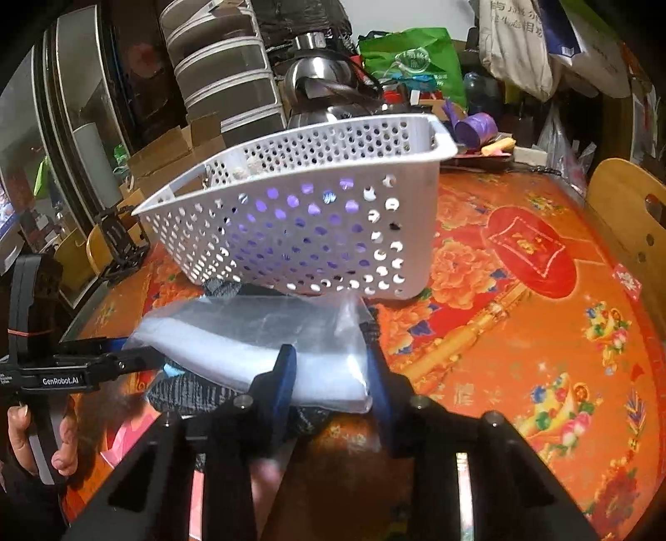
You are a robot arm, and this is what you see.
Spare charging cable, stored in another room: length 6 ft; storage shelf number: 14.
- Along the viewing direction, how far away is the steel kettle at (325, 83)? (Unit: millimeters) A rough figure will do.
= 280
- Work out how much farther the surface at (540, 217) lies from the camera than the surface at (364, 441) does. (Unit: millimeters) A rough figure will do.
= 117
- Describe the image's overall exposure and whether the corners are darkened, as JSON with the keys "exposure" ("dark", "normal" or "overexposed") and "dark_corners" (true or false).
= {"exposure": "normal", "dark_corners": true}
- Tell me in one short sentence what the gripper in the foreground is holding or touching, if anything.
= The gripper's jaws are around a clear plastic bag with something white inside.
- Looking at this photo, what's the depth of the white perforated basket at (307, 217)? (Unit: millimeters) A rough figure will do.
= 152
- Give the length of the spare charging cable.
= The spare charging cable is 6 ft long.
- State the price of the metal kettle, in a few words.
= Can't tell from the photo.
